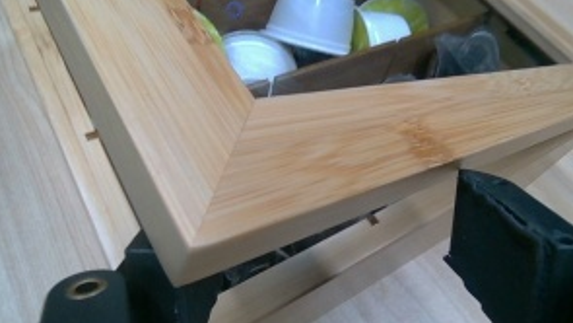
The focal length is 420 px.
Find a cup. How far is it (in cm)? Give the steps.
Location: (313, 14)
Opposite edges: (278, 1), (351, 21)
Apparent span = √((351 - 278)² + (21 - 1)²) = 76 px
Actual span ≈ 3.8 cm
Distance = focal length × actual span / apparent span = 420 × 3.8 / 76 = 21.0 cm
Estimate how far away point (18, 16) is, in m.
0.161
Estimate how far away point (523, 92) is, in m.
0.149
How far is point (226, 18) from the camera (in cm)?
21.9
